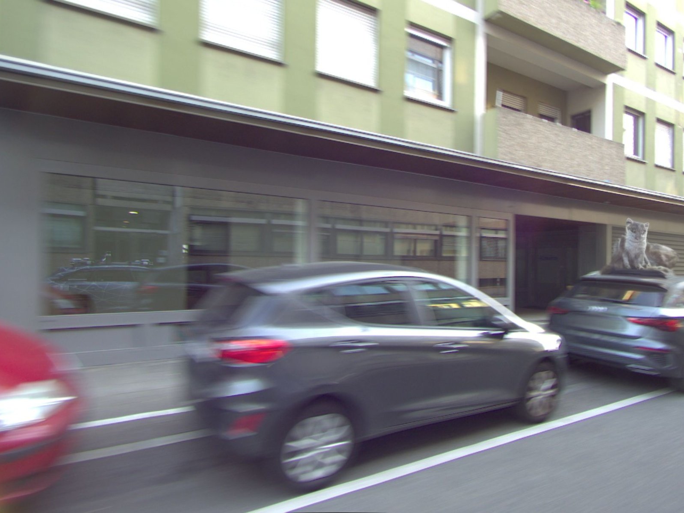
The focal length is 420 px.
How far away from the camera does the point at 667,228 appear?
13555mm

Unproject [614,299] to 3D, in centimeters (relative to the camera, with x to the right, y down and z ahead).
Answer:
(350, 53, 544)

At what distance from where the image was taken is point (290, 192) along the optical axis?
22.2 ft

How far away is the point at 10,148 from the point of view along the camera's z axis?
4869 mm

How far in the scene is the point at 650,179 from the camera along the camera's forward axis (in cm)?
1306

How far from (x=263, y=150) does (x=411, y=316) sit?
13.8 ft

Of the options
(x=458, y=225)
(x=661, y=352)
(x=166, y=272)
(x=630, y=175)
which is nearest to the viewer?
(x=661, y=352)

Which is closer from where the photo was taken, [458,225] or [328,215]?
[458,225]

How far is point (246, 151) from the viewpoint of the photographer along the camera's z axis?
252 inches

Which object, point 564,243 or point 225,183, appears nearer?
point 225,183

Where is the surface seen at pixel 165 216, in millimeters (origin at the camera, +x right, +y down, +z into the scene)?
(-4475, -964, 10616)

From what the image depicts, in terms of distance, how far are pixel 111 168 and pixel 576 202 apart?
418 inches

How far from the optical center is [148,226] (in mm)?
10436

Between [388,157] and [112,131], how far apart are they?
14.2ft

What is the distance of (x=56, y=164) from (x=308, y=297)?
13.4 feet

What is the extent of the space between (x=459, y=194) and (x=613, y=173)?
207 inches

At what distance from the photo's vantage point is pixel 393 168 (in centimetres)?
784

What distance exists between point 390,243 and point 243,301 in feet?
37.8

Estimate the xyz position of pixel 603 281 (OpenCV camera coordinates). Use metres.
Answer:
(3.47, 0.32, 5.61)

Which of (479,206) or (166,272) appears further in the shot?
(166,272)

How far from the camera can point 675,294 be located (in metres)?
5.34

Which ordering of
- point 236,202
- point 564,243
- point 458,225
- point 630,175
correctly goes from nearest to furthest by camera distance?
point 458,225 < point 236,202 < point 630,175 < point 564,243

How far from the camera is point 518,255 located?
14.9 m
